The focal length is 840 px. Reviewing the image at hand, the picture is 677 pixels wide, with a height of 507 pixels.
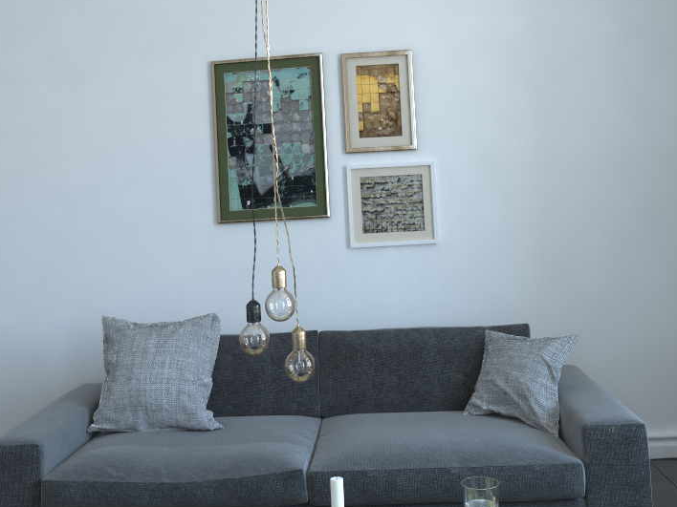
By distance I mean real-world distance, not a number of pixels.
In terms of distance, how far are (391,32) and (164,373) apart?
1.94m

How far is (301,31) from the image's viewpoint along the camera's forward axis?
4112 millimetres

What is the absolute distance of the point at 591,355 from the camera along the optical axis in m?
4.15

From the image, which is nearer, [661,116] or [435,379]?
[435,379]

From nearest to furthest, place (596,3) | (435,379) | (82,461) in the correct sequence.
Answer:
(82,461) < (435,379) < (596,3)

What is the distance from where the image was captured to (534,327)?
4.16 metres

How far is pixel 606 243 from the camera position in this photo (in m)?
4.12

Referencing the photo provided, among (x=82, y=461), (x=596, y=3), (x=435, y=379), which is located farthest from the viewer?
(x=596, y=3)

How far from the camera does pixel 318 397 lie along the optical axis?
3795 millimetres

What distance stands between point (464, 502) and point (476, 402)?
1.35 m

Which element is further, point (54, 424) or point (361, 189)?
point (361, 189)

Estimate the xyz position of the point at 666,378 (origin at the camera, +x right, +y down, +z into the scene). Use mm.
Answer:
(1569, 593, 4142)

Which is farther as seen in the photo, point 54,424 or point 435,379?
point 435,379

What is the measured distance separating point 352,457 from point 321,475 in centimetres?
14

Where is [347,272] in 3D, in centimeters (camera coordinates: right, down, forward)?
(4, 9, 418)

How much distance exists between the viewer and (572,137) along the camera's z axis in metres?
4.09

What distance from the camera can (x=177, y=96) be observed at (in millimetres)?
4159

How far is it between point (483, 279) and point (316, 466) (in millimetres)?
1464

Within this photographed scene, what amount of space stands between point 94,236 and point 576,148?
2.43 metres

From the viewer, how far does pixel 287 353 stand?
382 centimetres

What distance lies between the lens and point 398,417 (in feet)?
11.9

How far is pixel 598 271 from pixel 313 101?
1616mm

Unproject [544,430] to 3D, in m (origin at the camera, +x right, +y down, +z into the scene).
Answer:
(0.80, 0.68, 3.39)
